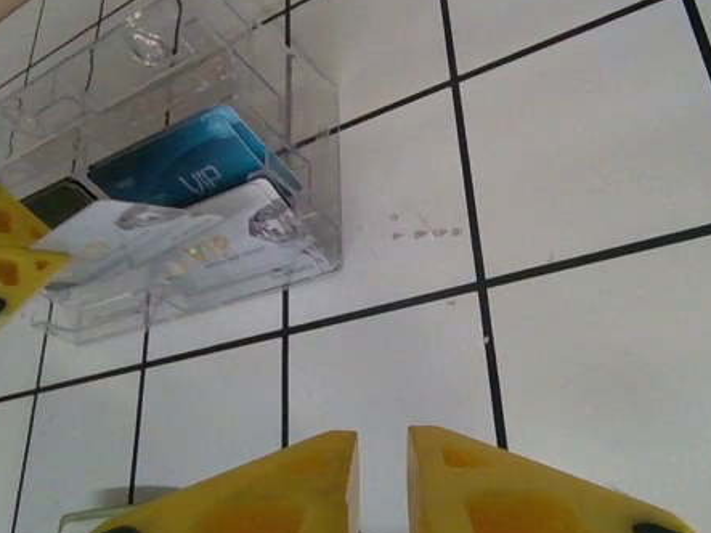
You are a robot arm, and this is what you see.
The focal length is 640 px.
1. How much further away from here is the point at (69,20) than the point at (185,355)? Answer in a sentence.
From the viewpoint, the point at (69,20) is farther than the point at (185,355) by approximately 20.9 centimeters.
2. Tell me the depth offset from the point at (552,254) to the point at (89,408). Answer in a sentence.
The point at (89,408) sits deeper in the scene than the point at (552,254), by 12.9 centimeters.
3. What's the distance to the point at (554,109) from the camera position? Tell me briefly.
The camera depth at the point at (554,109) is 25.4 centimeters.
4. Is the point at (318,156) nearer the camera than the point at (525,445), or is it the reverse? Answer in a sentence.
When the point at (318,156) and the point at (525,445) are compared by distance to the camera, the closer is the point at (525,445).
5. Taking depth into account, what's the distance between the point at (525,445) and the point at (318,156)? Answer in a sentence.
Going straight from the point at (525,445) to the point at (318,156) covers 16.5 centimeters.
